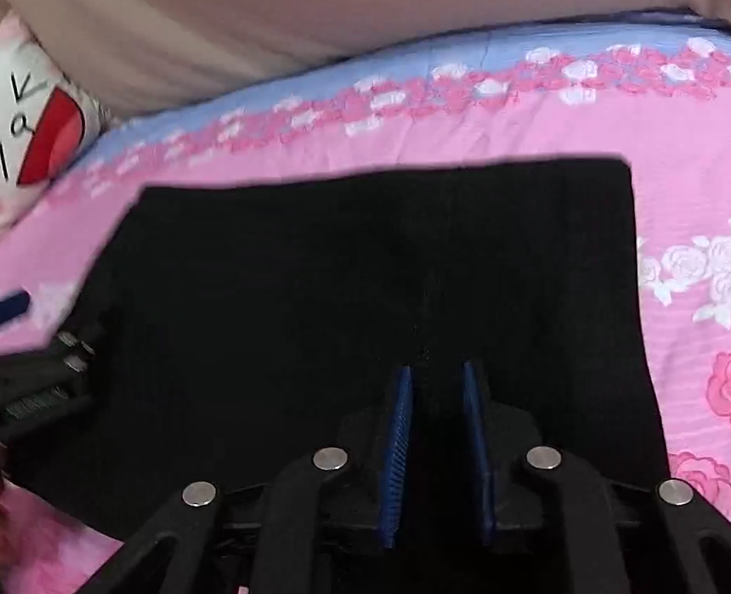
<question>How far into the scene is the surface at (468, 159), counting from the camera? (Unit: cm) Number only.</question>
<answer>27.4</answer>
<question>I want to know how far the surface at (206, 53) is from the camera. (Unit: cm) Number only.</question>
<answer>50.3</answer>
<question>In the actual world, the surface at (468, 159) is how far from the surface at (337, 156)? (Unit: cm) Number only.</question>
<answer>10.9</answer>
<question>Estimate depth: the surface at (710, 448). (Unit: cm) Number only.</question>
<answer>11.0</answer>
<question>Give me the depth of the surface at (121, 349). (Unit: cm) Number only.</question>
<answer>18.3</answer>
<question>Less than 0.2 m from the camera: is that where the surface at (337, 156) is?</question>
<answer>Nope</answer>
